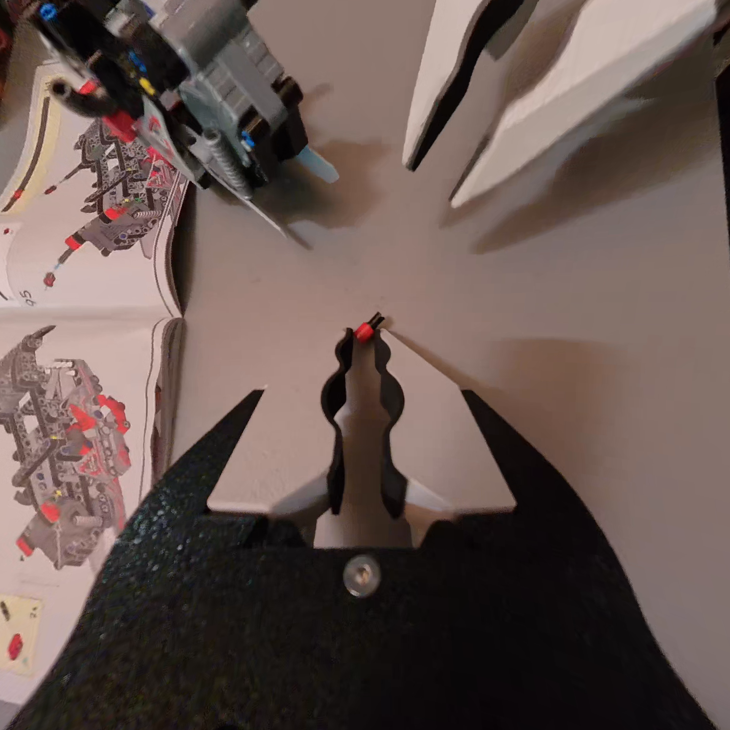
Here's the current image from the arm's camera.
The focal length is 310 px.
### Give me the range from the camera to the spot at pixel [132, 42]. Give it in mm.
85

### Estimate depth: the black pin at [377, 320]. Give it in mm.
151

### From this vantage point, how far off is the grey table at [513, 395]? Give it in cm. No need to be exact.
14

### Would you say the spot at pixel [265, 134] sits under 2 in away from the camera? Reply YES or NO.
NO

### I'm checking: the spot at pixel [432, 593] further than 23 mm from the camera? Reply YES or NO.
YES

